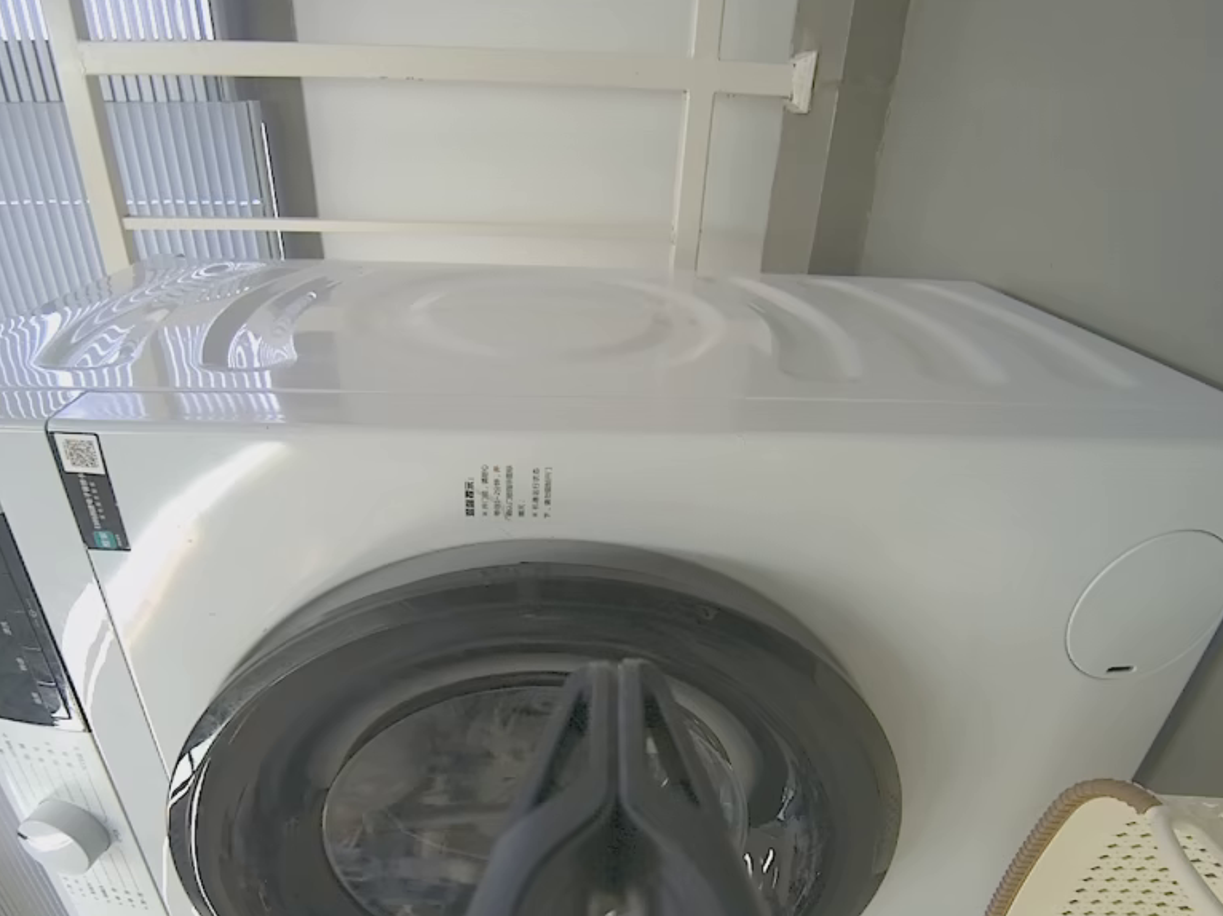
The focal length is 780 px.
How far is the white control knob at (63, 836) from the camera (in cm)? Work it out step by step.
Real size ≈ 5.0 cm
Endpoints: (36, 809), (90, 863)
Apparent size = √((90 - 36)² + (863 - 809)²) = 76 px
Distance = focal length · real size / apparent size = 780 · 5.0 / 76 = 51.3 cm
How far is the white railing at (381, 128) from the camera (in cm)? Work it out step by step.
Real size ≈ 79.4 cm
Endpoints: (71, 128), (711, 128)
Apparent size = 711 - 71 = 640 px
Distance = focal length · real size / apparent size = 780 · 79.4 / 640 = 96.8 cm
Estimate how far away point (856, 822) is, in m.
0.461
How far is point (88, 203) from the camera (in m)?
0.990
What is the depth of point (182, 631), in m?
0.422
